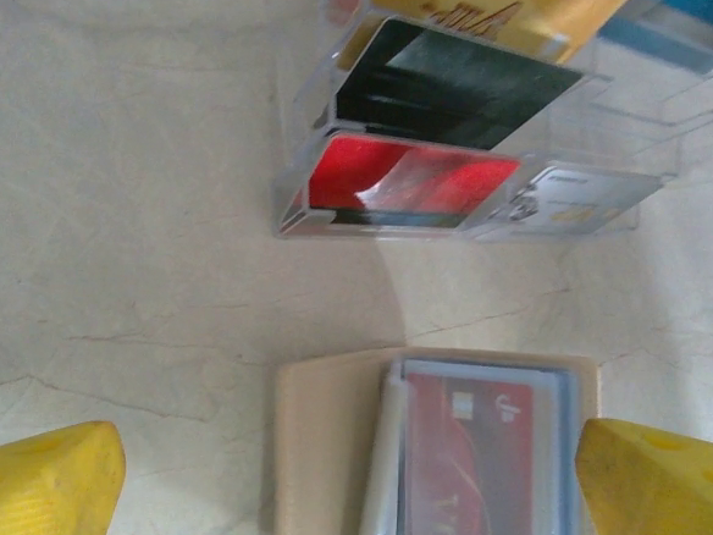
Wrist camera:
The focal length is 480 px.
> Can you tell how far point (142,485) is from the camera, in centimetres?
16.3
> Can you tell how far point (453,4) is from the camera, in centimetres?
14.2
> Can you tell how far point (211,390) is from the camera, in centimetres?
17.6
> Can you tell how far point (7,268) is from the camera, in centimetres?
14.6
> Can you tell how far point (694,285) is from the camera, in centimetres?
35.0
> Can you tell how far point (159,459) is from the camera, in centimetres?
16.6
